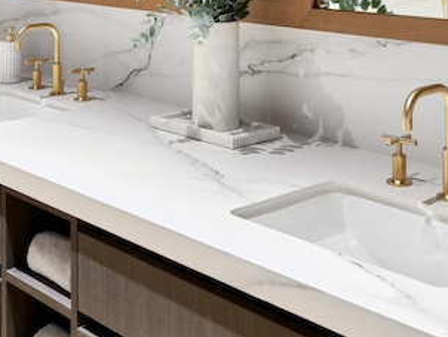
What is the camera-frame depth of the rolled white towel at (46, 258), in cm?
175.2
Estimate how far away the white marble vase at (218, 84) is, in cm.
193.3
